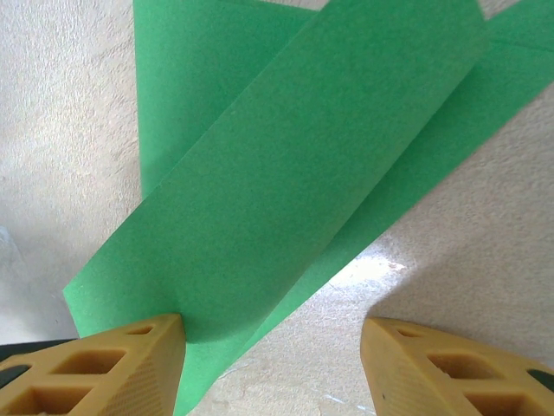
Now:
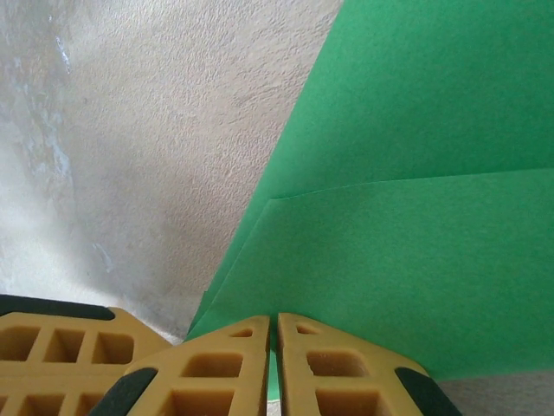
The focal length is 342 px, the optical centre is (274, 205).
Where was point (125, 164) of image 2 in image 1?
[53, 222]
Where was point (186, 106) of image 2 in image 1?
[81, 167]
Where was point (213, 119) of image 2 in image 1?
[103, 173]
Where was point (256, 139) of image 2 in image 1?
[137, 181]
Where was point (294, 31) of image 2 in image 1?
[131, 101]
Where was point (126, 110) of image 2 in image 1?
[39, 179]
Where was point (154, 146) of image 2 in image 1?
[69, 202]
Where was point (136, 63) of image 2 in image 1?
[33, 142]
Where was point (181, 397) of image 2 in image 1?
on the gripper
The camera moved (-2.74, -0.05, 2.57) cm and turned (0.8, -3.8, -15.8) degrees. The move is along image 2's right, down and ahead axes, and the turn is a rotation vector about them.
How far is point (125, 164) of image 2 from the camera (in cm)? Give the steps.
In image 1: (53, 222)
Lens distortion: small
Corrected for the turn = (53, 222) rotated by (-0.8, 3.8, 15.8) degrees = (87, 171)
Shift in x = 87 - 125 = -38 px
Pixels from centre = 87 - 274 = -187 px
Depth = (focal length · move right - pixels from centre · move ahead) / shift = (342 · (-2.74) - (-187) · 2.57) / (-38) = (-937.08 - (-480.59)) / (-38) = -456.49 / (-38) = 12.0 cm
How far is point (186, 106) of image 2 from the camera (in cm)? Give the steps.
In image 1: (81, 167)
Lens distortion: small
Corrected for the turn = (81, 167) rotated by (-0.8, 3.8, 15.8) degrees = (126, 127)
Shift in x = 126 - 186 = -60 px
Pixels from centre = 126 - 274 = -148 px
Depth = (focal length · move right - pixels from centre · move ahead) / shift = (342 · (-2.74) - (-148) · 2.57) / (-60) = (-937.08 - (-380.36)) / (-60) = -556.72 / (-60) = 9.3 cm
